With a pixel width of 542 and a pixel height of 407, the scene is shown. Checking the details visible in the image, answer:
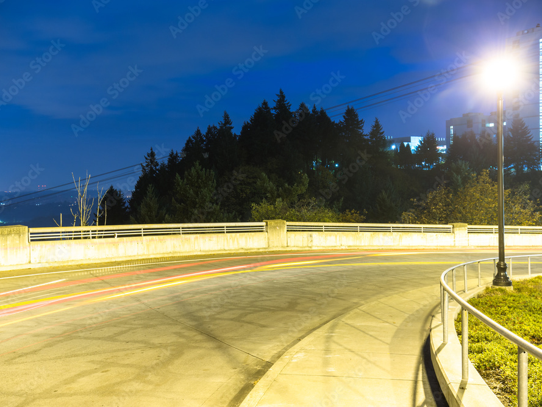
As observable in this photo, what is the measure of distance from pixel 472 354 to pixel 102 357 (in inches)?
219

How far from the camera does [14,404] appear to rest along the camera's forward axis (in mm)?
5039

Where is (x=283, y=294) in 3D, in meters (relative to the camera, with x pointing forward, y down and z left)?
(12.14, 2.53, -0.35)

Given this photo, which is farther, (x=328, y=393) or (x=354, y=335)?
(x=354, y=335)

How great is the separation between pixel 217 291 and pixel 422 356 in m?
6.91

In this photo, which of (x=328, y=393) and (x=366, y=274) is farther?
(x=366, y=274)

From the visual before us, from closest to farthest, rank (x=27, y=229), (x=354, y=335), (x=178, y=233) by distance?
1. (x=354, y=335)
2. (x=27, y=229)
3. (x=178, y=233)

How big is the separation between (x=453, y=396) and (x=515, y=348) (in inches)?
108

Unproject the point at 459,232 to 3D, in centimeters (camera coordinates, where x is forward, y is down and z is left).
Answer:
(3160, 207, -1358)

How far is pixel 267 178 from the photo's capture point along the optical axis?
62.1 metres

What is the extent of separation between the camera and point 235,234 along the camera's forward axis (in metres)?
24.1

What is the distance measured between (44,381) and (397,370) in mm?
4735

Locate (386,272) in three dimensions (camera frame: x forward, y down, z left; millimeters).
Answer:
(17167, 2705, -4520)

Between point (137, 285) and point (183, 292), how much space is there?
1.89 metres

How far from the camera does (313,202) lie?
181ft

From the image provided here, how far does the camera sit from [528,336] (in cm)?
796

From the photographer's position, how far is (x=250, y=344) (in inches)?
298

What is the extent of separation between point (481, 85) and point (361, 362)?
13.1 metres

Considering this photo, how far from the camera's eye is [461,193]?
53.4m

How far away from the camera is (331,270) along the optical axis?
57.5ft

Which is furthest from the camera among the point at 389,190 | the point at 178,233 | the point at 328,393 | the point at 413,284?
the point at 389,190

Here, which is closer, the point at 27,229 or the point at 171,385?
the point at 171,385

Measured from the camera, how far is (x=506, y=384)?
17.5 ft
